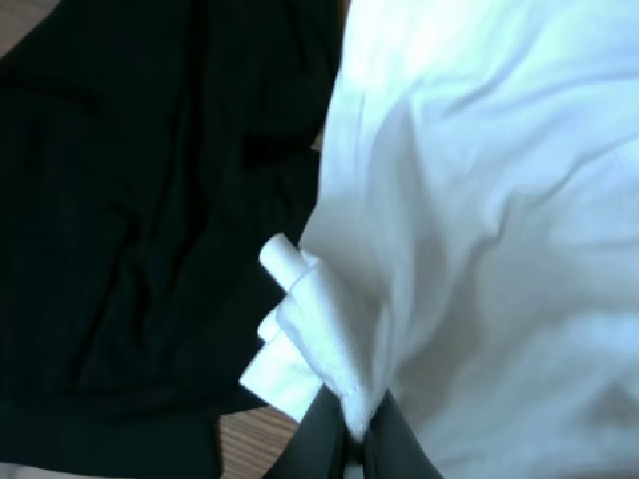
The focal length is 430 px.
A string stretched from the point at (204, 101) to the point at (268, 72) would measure 5 cm.
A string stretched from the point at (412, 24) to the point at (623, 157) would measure 20 cm.
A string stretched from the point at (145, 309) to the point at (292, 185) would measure 16 cm.
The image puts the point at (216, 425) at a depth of 38 cm.
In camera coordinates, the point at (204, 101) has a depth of 34 cm.
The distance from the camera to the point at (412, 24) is 33 cm.
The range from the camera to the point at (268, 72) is 34 cm.
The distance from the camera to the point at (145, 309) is 36 cm.
